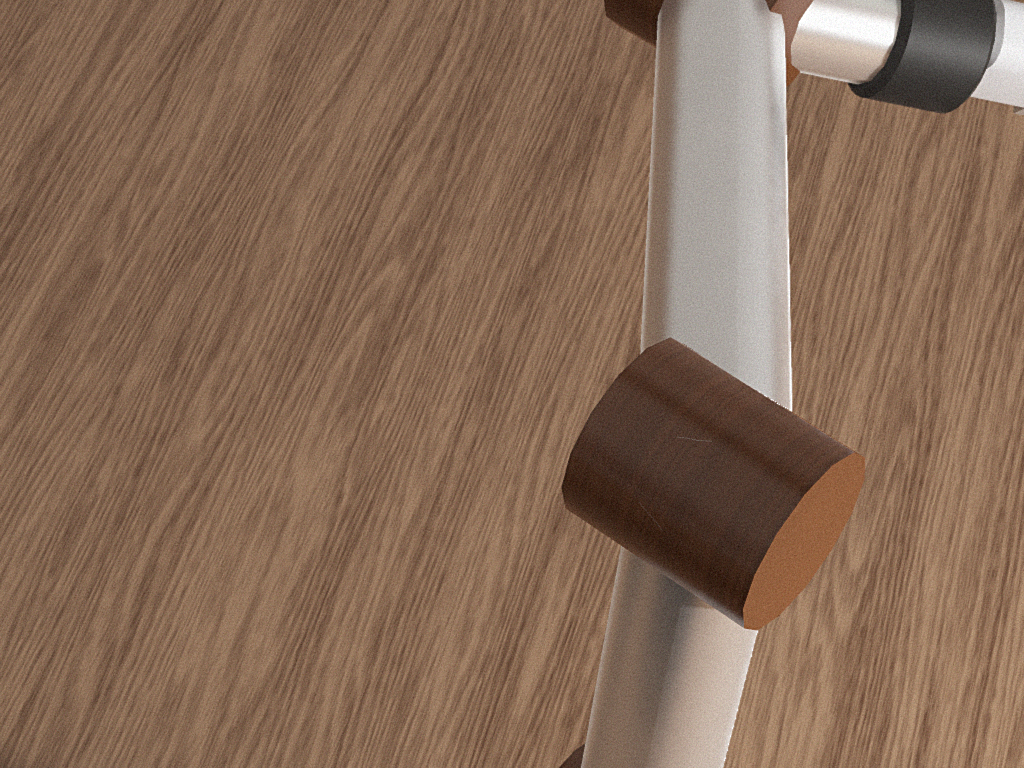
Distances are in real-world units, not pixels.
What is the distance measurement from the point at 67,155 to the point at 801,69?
0.549 m

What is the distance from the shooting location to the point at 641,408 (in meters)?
0.806

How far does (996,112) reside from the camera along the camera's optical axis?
1.532 metres

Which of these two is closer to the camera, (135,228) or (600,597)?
(600,597)

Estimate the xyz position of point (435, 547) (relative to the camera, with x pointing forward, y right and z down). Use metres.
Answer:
(1.307, -0.039, 0.083)

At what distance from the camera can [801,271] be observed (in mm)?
1441

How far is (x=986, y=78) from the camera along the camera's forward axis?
1.095 metres

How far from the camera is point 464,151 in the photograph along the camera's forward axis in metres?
1.490

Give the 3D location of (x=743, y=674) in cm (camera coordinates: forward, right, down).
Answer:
(88.0, 7.9, 9.9)

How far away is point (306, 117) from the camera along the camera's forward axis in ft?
4.929

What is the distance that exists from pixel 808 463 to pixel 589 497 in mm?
72

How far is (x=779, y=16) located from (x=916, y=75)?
0.077 m

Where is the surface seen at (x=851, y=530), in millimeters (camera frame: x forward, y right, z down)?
(1326, 175, 76)

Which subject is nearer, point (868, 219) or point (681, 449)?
point (681, 449)

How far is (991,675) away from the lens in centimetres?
127.2

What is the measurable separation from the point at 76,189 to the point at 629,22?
0.495 m

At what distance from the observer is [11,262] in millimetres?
1419

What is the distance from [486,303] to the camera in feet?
4.643

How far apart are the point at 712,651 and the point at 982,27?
346 millimetres

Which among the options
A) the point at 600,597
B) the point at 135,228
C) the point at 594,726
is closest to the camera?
the point at 594,726

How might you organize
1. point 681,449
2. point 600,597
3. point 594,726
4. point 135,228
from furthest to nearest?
point 135,228 > point 600,597 > point 594,726 > point 681,449

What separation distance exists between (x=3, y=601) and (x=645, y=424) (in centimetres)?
56.2
